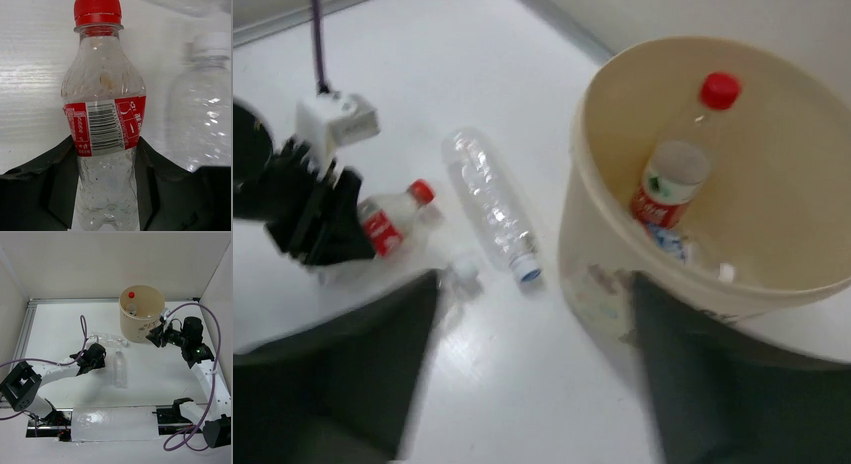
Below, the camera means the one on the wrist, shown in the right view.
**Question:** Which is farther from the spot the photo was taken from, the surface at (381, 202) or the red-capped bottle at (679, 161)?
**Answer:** the surface at (381, 202)

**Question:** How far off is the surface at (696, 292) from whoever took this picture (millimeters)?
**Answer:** 244 mm

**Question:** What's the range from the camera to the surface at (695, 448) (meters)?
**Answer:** 0.080 m

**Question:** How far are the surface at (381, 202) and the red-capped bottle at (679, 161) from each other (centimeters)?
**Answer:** 33.0 cm

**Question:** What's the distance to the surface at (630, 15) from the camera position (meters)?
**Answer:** 0.611 m

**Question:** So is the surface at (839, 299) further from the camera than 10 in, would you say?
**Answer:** yes

